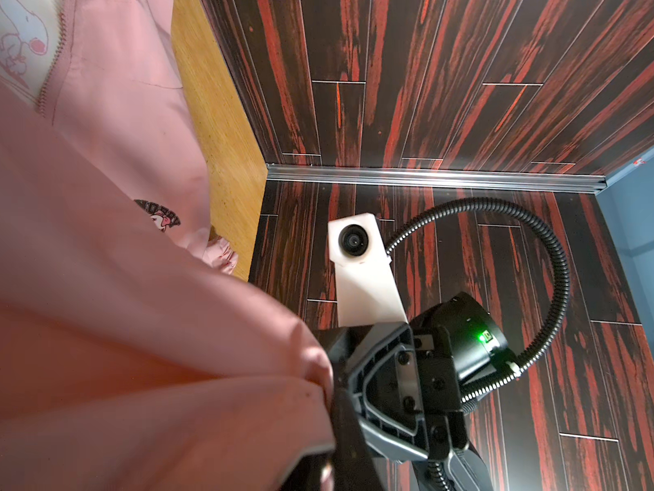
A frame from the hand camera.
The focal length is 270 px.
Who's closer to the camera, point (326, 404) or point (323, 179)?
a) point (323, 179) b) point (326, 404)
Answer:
b)
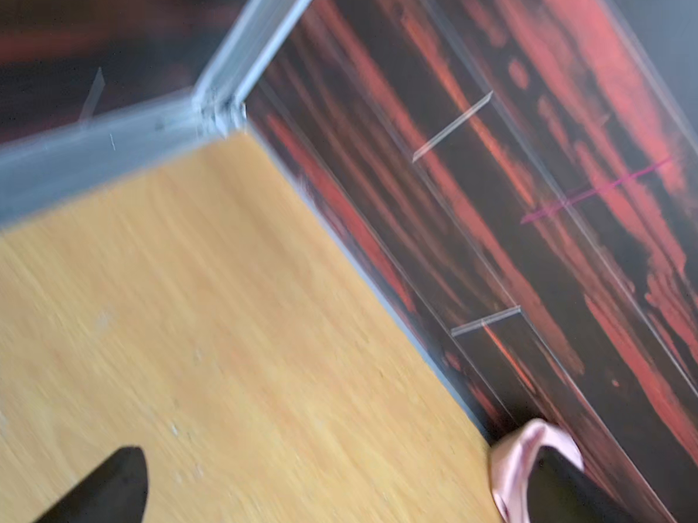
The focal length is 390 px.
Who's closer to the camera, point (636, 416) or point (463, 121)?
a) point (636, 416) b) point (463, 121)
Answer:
b)
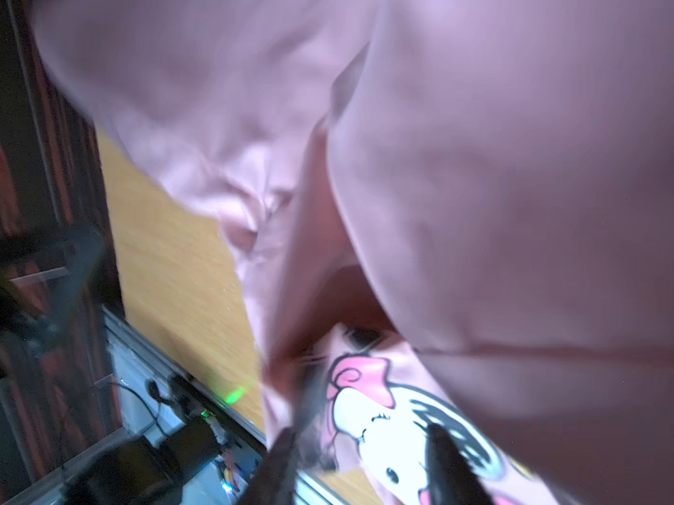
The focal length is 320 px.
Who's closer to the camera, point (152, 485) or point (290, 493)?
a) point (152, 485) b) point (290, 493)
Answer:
b)
